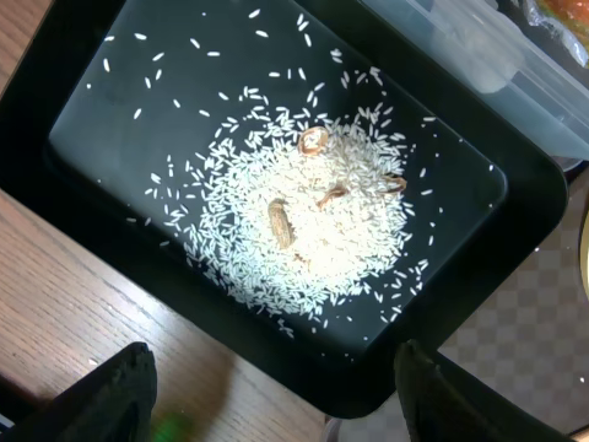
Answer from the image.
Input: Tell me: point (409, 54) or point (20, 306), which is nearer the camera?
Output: point (409, 54)
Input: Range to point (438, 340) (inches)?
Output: 9
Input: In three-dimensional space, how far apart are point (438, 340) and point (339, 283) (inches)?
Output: 3
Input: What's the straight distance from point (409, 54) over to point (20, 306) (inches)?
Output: 12
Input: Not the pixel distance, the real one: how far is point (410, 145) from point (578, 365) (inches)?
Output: 7
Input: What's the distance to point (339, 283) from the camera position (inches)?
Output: 10
